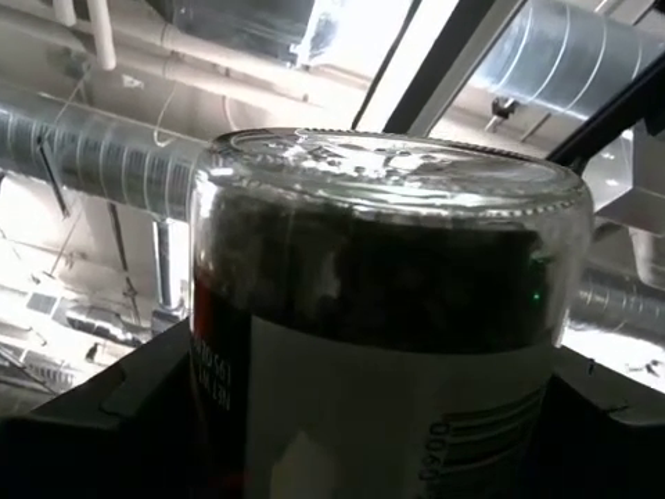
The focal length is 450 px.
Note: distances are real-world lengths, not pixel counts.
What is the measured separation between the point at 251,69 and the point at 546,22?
1.602 metres

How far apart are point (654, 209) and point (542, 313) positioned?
9.607ft

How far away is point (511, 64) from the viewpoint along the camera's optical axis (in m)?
1.838

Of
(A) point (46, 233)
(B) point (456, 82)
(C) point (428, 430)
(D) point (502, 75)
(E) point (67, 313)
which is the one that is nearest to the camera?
(C) point (428, 430)

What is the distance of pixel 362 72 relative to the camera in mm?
2663

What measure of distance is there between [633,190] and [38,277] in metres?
5.914

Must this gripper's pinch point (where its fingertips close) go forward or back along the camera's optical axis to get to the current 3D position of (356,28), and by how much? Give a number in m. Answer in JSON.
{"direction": "forward", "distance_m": 1.557}

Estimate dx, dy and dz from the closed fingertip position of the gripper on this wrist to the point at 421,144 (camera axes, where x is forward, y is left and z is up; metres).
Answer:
(-0.017, -0.016, 0.041)

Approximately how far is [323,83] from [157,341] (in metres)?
2.810

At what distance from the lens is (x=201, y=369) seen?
69 mm

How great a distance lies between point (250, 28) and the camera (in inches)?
66.68

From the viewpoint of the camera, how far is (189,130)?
3192 mm

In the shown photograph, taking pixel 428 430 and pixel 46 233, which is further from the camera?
pixel 46 233

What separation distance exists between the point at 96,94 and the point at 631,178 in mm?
3321

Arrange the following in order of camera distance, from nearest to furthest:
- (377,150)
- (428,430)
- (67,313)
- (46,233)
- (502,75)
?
1. (428,430)
2. (377,150)
3. (502,75)
4. (46,233)
5. (67,313)

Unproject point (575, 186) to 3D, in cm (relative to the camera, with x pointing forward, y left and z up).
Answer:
(6.7, -3.5, 0.9)

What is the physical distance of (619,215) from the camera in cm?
254.1

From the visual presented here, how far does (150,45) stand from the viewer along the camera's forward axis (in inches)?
107.74

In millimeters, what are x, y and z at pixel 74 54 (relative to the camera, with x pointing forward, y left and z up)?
(2819, 1699, 1281)

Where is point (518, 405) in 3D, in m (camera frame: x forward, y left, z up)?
(0.065, -0.026, -0.022)

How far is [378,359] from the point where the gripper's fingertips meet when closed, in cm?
5.2

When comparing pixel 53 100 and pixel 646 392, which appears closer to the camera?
pixel 646 392

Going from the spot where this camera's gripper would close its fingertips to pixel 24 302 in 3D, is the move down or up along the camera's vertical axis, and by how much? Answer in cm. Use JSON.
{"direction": "down", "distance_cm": 63.3}

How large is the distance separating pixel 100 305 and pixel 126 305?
328 millimetres

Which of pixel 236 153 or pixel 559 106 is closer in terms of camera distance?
pixel 236 153

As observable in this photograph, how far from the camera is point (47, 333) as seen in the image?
520.5 centimetres

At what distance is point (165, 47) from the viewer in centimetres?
268.1
